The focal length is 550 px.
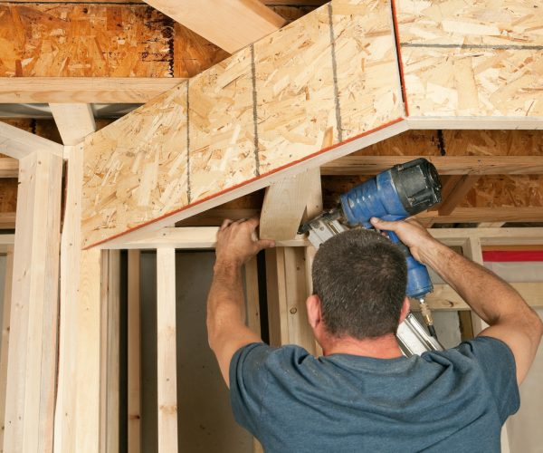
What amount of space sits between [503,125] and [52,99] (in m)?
1.21

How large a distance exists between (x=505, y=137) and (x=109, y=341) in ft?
5.78

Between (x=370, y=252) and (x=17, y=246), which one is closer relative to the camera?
(x=370, y=252)

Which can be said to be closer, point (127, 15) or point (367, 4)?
point (367, 4)

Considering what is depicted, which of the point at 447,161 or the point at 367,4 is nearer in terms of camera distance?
the point at 367,4

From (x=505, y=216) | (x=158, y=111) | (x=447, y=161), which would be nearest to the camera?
(x=158, y=111)

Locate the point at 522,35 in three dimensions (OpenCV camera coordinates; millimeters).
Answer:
(536, -407, 1178)

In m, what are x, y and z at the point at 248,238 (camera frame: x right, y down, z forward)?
(-0.07, 0.04, 1.72)

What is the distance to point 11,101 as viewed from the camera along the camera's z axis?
1.59 m

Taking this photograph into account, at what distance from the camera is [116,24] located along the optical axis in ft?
5.27

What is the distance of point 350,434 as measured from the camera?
3.14 ft

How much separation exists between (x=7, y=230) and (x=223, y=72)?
90.2 inches

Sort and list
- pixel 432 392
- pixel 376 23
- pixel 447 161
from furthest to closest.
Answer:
1. pixel 447 161
2. pixel 376 23
3. pixel 432 392

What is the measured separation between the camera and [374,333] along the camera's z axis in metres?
1.09

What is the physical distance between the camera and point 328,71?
4.09 feet

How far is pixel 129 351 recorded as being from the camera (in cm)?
282

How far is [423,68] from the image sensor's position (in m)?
1.13

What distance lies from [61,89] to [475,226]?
2.39 metres

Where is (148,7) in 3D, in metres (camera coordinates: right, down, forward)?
(-0.36, -0.64, 1.63)

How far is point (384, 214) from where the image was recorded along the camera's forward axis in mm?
1525

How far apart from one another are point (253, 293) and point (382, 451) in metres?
2.07

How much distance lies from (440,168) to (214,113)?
3.79 feet

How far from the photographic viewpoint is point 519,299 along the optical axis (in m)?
1.37
